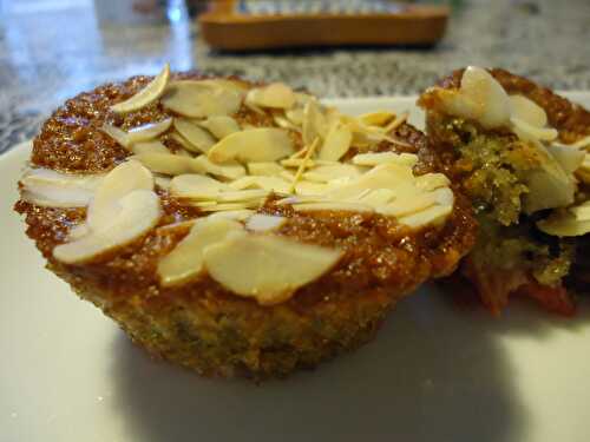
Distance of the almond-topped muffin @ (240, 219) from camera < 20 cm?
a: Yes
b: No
a: Yes
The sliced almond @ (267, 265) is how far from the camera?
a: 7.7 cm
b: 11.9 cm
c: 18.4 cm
b: 11.9 cm
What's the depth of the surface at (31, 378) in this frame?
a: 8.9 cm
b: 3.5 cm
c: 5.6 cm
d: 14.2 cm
d: 14.2 cm
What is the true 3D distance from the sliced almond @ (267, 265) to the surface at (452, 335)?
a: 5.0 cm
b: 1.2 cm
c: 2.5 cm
a: 5.0 cm
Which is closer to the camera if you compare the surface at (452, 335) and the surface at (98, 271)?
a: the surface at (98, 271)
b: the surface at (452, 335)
a: the surface at (98, 271)
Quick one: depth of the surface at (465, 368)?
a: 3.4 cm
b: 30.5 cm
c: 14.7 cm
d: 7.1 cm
c: 14.7 cm
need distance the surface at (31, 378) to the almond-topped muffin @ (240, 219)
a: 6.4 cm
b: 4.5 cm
b: 4.5 cm
